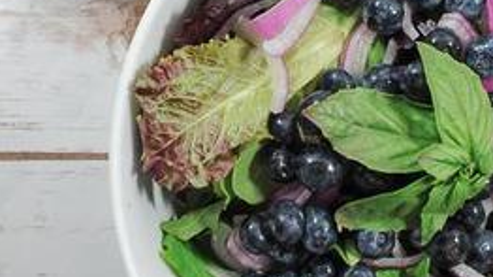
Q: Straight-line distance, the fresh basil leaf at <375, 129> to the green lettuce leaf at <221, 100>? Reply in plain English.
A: Around 5.5 cm.
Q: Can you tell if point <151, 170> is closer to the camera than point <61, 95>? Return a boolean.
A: true
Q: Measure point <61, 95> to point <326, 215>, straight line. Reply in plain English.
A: Roughly 16.1 cm.
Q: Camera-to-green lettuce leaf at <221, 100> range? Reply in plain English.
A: The green lettuce leaf at <221, 100> sits about 68.6 cm away.
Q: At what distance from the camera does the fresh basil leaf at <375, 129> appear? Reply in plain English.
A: 66.4 cm from the camera.
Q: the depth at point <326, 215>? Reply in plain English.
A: It's about 68.3 cm away.
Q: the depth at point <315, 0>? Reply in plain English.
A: 70.6 cm or so.
